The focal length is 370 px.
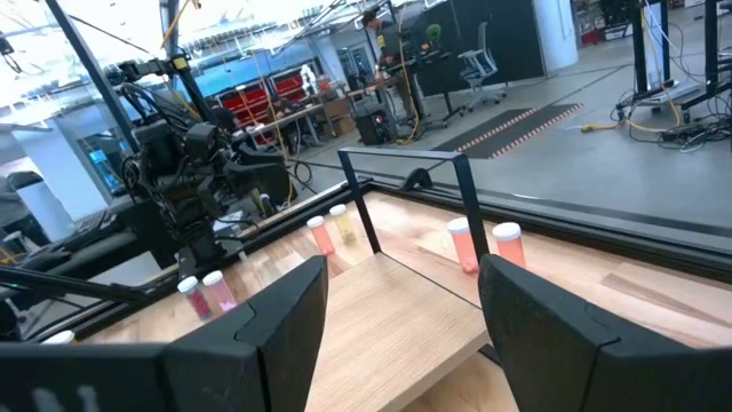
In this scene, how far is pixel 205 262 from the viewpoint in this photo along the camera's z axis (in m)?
0.694

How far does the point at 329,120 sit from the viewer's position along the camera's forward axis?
4.689 meters

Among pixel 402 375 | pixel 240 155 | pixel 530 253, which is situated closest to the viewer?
pixel 402 375

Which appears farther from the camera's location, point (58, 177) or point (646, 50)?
point (58, 177)

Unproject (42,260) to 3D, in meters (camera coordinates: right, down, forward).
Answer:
(-0.813, 0.131, 0.908)

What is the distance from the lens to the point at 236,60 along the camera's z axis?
4.240 m

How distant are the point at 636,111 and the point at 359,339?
319.5 centimetres

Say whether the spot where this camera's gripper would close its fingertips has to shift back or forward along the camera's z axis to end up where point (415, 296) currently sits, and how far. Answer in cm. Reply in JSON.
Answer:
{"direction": "forward", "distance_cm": 25.4}

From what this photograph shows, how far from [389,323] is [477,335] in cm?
8.4

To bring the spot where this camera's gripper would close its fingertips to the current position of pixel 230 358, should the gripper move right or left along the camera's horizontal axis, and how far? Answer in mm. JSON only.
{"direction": "left", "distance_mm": 29}

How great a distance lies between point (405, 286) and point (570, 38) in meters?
5.031

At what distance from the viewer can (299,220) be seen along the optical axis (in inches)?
31.61

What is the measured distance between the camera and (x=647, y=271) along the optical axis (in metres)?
0.358

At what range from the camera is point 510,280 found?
8.6cm

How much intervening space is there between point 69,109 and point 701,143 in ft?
18.938

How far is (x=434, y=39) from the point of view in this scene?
4.133 metres

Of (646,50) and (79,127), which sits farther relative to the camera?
(79,127)

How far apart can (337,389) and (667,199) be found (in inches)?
79.89

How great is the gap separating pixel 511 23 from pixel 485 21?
29.2 cm

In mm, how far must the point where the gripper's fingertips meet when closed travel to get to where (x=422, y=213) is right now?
550

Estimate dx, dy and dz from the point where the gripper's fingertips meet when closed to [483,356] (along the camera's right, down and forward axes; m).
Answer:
(0.091, 0.114, 0.218)

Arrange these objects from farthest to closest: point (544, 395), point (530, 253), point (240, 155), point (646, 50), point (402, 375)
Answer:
point (646, 50) → point (240, 155) → point (530, 253) → point (402, 375) → point (544, 395)

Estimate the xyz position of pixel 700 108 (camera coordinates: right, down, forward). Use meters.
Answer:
(2.096, -0.631, 2.316)

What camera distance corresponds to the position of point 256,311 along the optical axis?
0.229 feet

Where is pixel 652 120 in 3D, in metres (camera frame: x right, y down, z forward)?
(1.920, -0.591, 2.479)

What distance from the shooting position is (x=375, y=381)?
0.280m

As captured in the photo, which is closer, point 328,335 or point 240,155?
point 328,335
